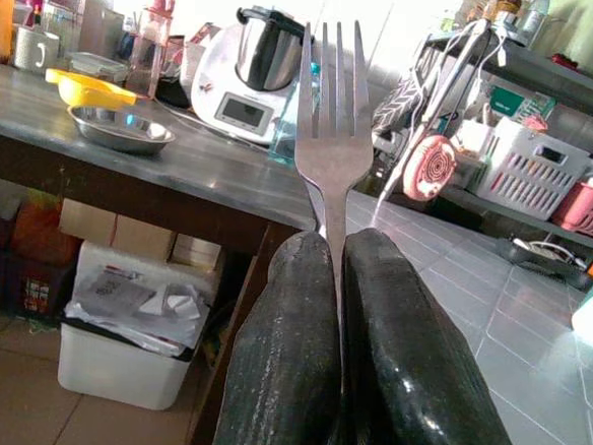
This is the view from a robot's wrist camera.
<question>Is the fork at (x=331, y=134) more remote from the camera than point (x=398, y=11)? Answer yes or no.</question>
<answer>no</answer>
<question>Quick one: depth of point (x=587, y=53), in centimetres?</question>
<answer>95.1cm</answer>
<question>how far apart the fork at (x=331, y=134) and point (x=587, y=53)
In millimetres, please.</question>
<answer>1121mm</answer>
